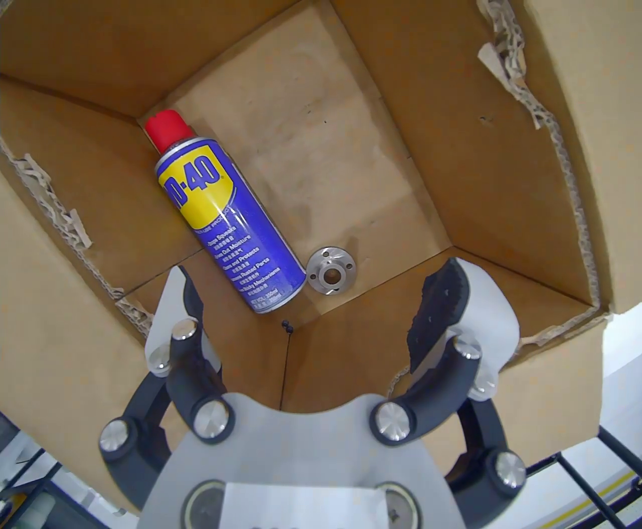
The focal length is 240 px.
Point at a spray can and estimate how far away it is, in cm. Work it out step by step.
Pixel: (199, 177)
Edges: (155, 115), (287, 301)
Span in the image = √((287 − 155)² + (301 − 115)²) = 228 px
True span ≈ 18.8 cm
Depth = focal length × true span / span in the image = 240 × 18.8 / 228 = 19.8 cm
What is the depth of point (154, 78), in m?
0.190
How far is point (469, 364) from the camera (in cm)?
6.4
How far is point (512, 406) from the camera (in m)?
0.140
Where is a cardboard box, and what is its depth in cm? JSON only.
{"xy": [364, 120], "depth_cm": 22.8}
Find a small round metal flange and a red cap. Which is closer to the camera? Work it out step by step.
Small round metal flange: at (331, 269), depth ≈ 26.5 cm
Red cap: at (166, 127), depth ≈ 18.8 cm
Depths: 18.8 < 26.5
Closer to the camera: red cap
